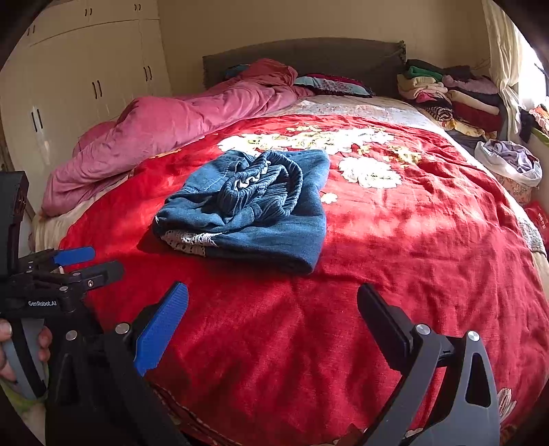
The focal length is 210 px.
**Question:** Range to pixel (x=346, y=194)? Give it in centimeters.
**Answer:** 27.2 centimeters.

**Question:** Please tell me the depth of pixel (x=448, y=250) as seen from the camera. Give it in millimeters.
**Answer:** 173 millimeters.

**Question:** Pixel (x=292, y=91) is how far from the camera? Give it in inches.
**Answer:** 46.0 inches.

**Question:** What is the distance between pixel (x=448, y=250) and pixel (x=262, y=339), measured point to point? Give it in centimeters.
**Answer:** 21.6 centimeters.

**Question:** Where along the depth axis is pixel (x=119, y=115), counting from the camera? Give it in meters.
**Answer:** 1.684 meters.

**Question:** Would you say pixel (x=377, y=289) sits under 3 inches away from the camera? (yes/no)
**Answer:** No.

